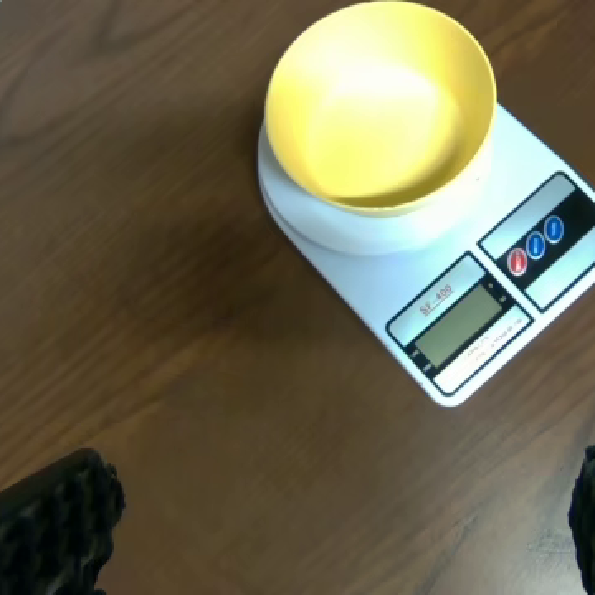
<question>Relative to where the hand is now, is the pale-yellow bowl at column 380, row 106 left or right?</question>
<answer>right</answer>
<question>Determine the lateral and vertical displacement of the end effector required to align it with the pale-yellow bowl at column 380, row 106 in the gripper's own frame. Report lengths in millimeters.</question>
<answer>18 mm to the right and 34 mm up</answer>
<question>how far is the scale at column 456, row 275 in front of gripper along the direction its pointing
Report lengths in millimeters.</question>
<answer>217 mm</answer>
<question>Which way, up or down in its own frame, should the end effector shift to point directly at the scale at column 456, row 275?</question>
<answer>down</answer>
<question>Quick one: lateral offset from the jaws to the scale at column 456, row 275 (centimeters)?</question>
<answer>6.3 cm to the right</answer>
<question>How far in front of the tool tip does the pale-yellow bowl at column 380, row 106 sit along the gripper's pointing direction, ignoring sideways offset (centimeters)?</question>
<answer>26.5 cm</answer>
